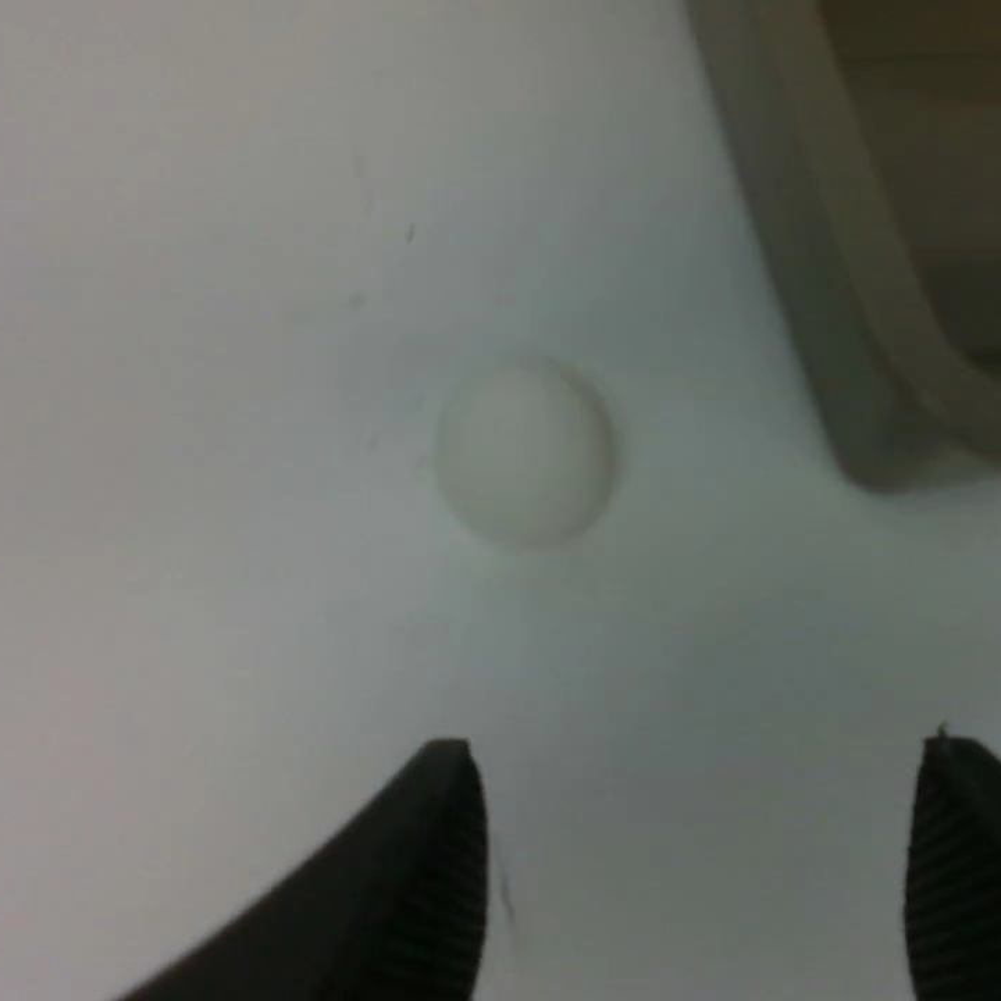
The real width of the ball at (526, 440) is roughly 4.4 cm.
